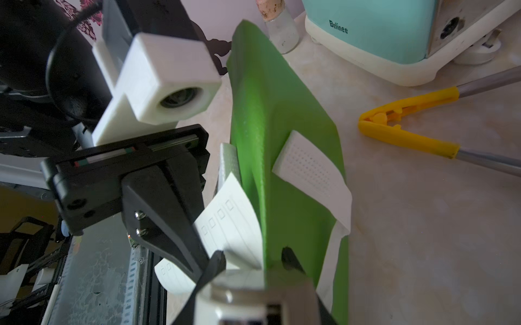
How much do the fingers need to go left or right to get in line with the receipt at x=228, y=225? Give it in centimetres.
Left 1.4 cm.
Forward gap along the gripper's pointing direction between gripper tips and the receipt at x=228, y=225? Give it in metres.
0.007 m.
